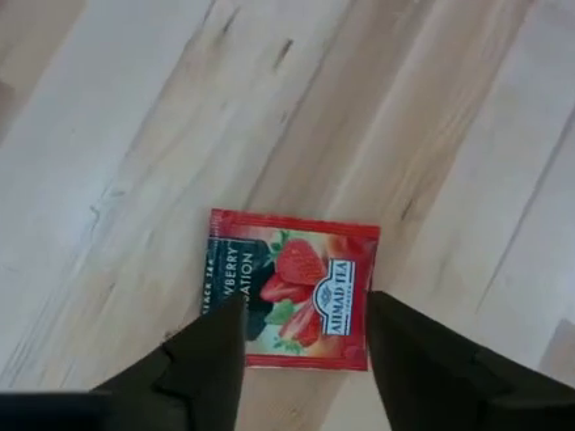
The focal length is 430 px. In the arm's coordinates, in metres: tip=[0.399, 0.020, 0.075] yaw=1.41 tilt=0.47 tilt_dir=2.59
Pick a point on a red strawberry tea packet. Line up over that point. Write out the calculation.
Red strawberry tea packet: pixel (294, 288)
Spot straight below the gripper: (262, 299)
Error right in the image ~ 0.014 m
Error up in the image ~ 0.004 m
Image right, in the arm's axes = (cos(yaw), sin(yaw)) = (cos(1.41), sin(1.41)) = (0.160, 0.987)
Image up, in the arm's axes = (-sin(yaw), cos(yaw)) = (-0.987, 0.160)
Move = error right * image right + error up * image up = 0.014 * (0.160, 0.987) + 0.004 * (-0.987, 0.160) = (-0.002, 0.014) m
Target = tip + move = (0.399, 0.020) + (-0.002, 0.014) = (0.397, 0.034) m
Length of the move = sqrt((-0.002)**2 + 0.014**2) = 0.014 m
Lined up before moving (within 0.02 m)? 0.014 < 0.02, so yes
